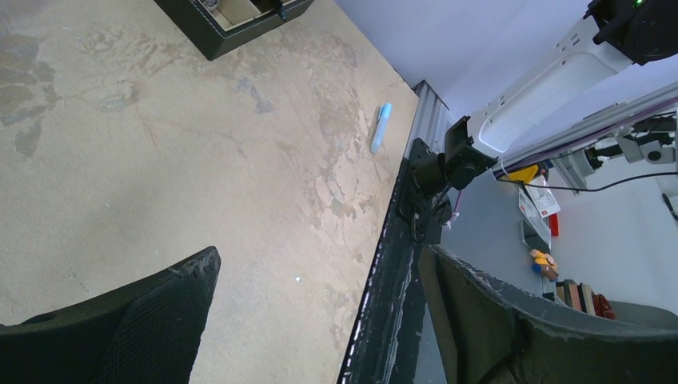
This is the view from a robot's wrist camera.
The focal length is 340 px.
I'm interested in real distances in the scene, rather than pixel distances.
Q: distance between the spot at (137, 111) and the spot at (580, 50)?
Answer:
They're about 46.6cm apart.
What's the difference between how far the spot at (651, 134) is and how far the spot at (228, 43) is from the camera?
Answer:
Just about 38.0cm.
How much is the distance from the spot at (536, 52) to the spot at (595, 286)?
Answer:
It's about 229.3cm.
Please give distance of the spot at (228, 43) from the spot at (651, 134).
Answer:
Close to 93.8cm.
I want to know how far the spot at (595, 286) is from the camera.
Answer:
231.6cm, roughly.
